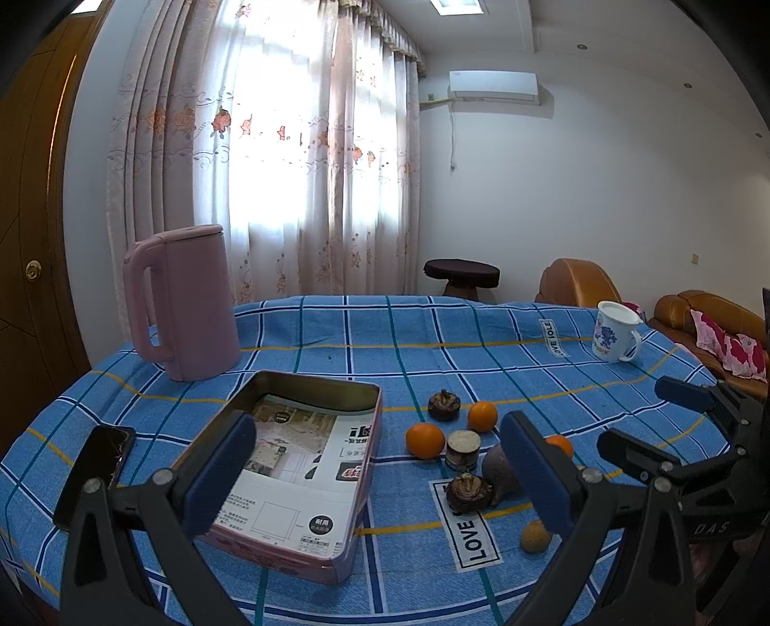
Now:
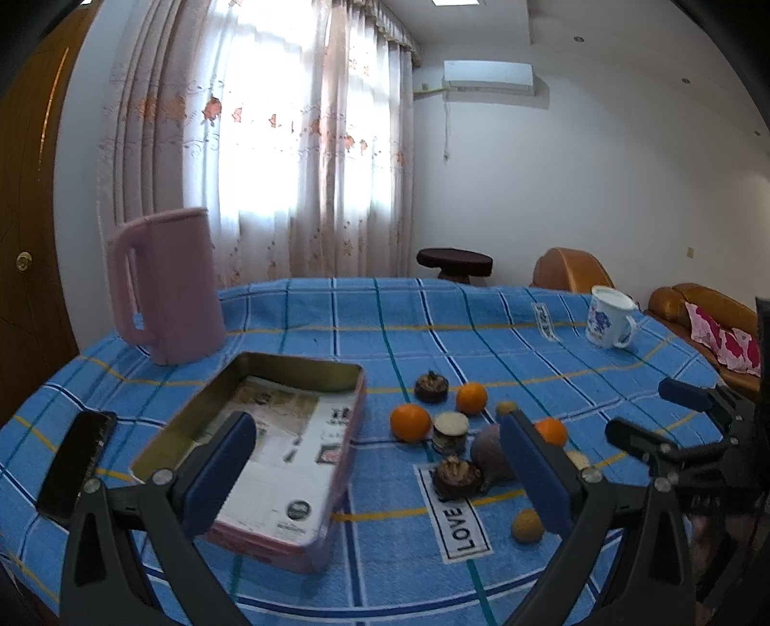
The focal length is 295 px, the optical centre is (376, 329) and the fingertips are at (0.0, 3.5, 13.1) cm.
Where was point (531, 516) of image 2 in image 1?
[537, 528]
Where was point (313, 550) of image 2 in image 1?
[336, 562]
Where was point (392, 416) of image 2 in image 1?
[407, 435]
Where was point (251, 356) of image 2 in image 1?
[269, 375]
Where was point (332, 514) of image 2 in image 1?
[354, 528]
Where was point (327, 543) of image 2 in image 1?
[350, 555]
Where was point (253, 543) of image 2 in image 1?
[278, 556]
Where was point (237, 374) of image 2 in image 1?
[255, 393]
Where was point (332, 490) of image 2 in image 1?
[354, 506]
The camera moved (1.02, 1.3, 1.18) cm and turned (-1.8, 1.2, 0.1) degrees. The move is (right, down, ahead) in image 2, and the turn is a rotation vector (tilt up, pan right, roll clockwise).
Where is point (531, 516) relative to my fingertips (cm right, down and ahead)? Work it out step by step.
In image 1: (537, 528)
Lens distortion: too large to triangulate
Estimated depth ≈ 15.4 cm
Right of the camera ≈ 10.8 cm
Down from the camera ≈ 13.1 cm
From the fingertips = (right, down, depth) − fingertips = (10.8, 13.1, 15.4) − (0.0, 3.5, 13.1) = (10.8, 9.6, 2.3) cm
Between the fingers? no
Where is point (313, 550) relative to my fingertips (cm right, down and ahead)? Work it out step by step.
In image 1: (336, 562)
Lens distortion: too large to triangulate
Estimated depth ≈ 12.6 cm
Right of the camera ≈ -3.5 cm
Down from the camera ≈ 12.1 cm
From the fingertips = (right, down, depth) − fingertips = (-3.5, 12.1, 12.6) − (0.0, 3.5, 13.1) = (-3.5, 8.6, -0.5) cm
Between the fingers? no
